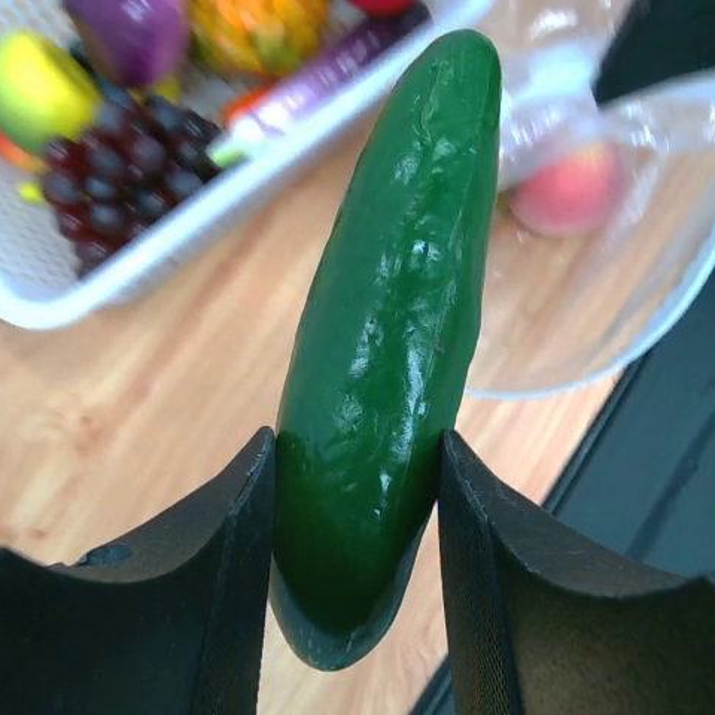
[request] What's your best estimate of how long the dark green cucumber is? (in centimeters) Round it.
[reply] 16
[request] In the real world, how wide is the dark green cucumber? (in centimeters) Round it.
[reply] 4
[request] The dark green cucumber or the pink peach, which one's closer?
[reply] dark green cucumber
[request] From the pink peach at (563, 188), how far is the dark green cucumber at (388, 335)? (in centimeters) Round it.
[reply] 25
